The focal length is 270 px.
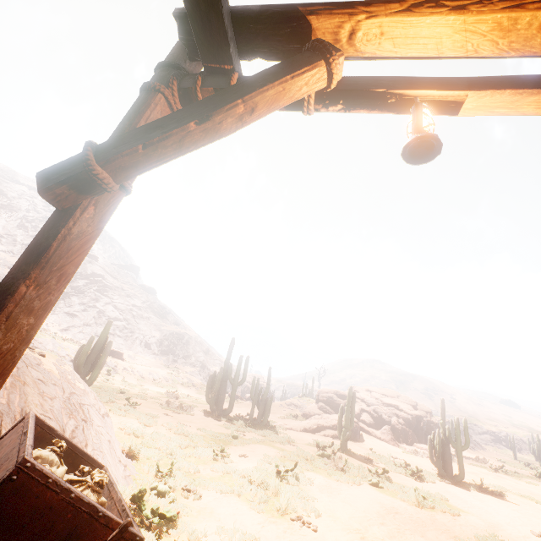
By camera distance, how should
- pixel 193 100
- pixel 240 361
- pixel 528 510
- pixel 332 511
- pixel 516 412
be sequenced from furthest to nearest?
pixel 516 412
pixel 240 361
pixel 528 510
pixel 332 511
pixel 193 100

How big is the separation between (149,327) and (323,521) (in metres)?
49.9

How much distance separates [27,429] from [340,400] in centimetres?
2946

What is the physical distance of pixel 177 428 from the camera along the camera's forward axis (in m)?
11.1

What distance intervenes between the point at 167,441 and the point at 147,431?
0.92 meters

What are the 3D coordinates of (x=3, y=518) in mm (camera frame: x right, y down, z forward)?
(-1504, 1399, 1525)

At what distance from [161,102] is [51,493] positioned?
2.84 m

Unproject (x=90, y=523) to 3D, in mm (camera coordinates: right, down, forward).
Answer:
(-1166, 1636, 1748)

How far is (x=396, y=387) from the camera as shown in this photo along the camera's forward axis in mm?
73438

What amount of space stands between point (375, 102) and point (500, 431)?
78.5 m

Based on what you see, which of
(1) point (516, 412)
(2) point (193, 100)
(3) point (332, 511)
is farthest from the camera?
(1) point (516, 412)

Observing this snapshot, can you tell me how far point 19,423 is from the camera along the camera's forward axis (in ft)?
8.50

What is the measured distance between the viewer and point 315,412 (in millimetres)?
26625

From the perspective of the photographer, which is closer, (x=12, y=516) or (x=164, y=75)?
(x=12, y=516)

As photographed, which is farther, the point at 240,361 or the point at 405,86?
the point at 240,361

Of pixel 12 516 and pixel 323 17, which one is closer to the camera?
pixel 12 516

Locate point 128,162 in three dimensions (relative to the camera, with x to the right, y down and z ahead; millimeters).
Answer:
(-903, -683, 1715)

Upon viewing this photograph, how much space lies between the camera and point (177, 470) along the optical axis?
733 centimetres

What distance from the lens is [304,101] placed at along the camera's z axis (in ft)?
6.88

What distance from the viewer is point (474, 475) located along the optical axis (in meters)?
16.8

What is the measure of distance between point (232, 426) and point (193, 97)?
1687 cm

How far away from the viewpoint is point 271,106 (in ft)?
6.23

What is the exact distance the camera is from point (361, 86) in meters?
2.03
